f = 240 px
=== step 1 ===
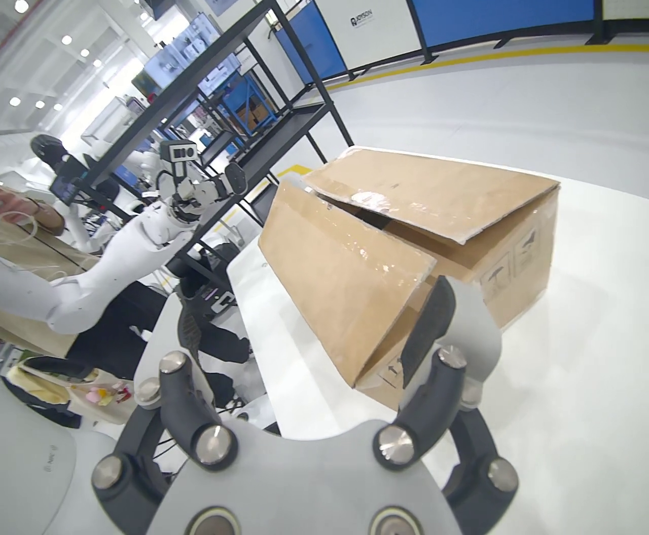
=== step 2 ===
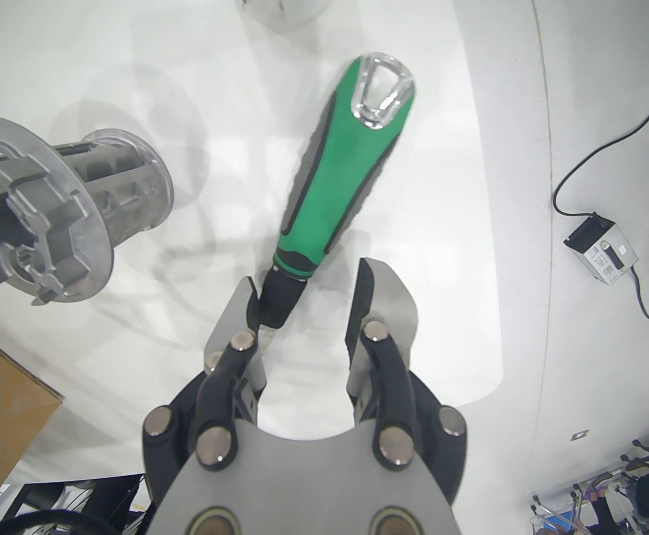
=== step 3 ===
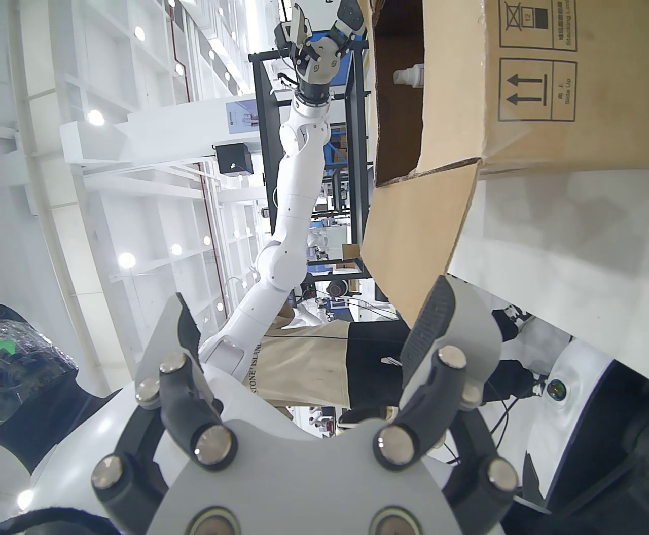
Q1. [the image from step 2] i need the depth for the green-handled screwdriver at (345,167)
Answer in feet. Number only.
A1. 0.3

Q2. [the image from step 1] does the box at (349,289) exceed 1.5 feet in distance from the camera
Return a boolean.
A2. False

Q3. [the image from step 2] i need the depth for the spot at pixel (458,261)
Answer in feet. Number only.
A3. 0.4

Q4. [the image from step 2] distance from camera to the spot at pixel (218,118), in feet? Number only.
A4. 0.3

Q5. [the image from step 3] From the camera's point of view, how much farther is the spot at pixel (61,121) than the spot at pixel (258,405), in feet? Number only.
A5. 6.9

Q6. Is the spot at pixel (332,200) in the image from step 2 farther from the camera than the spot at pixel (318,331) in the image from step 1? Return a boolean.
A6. False

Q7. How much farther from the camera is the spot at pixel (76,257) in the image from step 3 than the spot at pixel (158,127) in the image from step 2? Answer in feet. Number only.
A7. 8.9

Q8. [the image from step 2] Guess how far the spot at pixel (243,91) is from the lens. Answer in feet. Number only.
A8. 0.3

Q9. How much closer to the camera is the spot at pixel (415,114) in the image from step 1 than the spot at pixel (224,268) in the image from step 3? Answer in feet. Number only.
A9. 12.0

